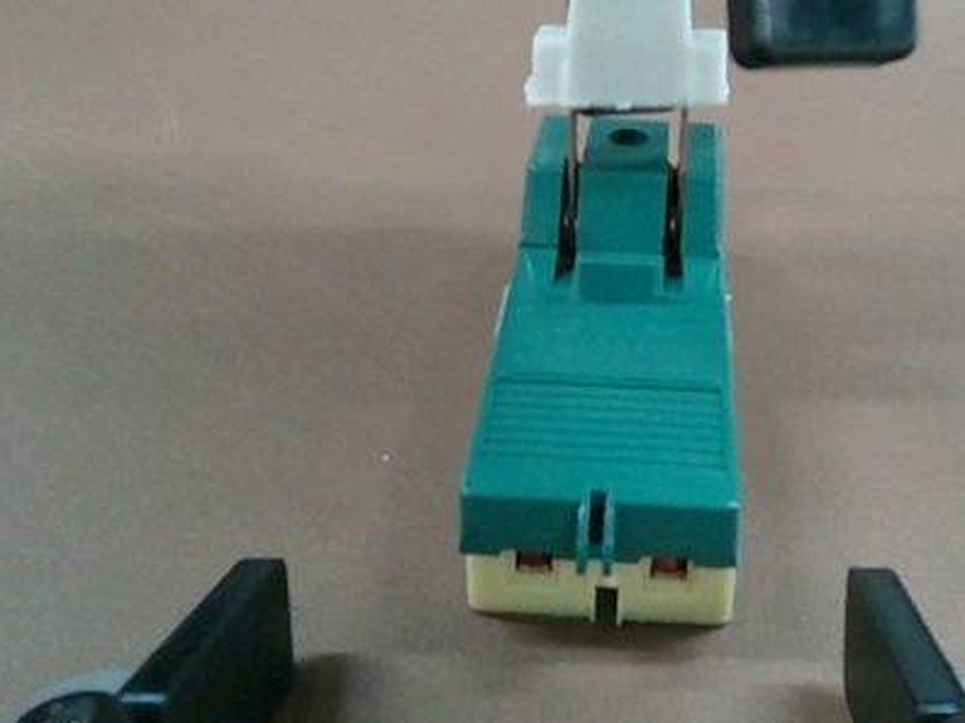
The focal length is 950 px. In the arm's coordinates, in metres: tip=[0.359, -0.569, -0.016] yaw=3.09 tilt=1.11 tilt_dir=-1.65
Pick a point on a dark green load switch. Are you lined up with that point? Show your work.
Dark green load switch: pixel (600, 400)
Going straight down, the gripper lands at: (567, 620)
Gap right in the image ~ 0.005 m
Gap up in the image ~ 0.017 m
Image right, in the arm's axes = (cos(yaw), sin(yaw)) = (cos(3.09), sin(3.09)) = (-0.999, 0.052)
Image up, in the arm's axes = (-sin(yaw), cos(yaw)) = (-0.052, -0.999)
Move = gap right * image right + gap up * image up = 0.005 * (-0.999, 0.052) + 0.017 * (-0.052, -0.999) = (-0.006, -0.017) m
Target = tip + move = (0.359, -0.569) + (-0.006, -0.017) = (0.353, -0.586) m
Length of the move = sqrt((-0.006)**2 + (-0.017)**2) = 0.018 m
Lined up (within 0.02 m)? 0.018 < 0.02, so yes
